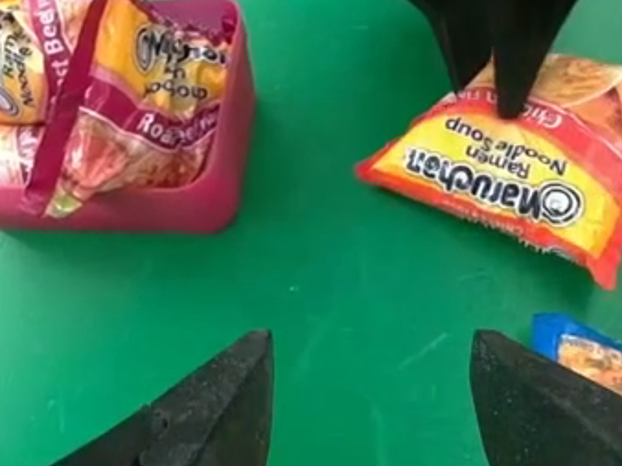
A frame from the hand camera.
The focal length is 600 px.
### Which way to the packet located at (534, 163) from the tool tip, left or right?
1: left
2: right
2

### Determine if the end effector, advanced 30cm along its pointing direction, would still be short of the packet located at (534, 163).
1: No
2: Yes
1

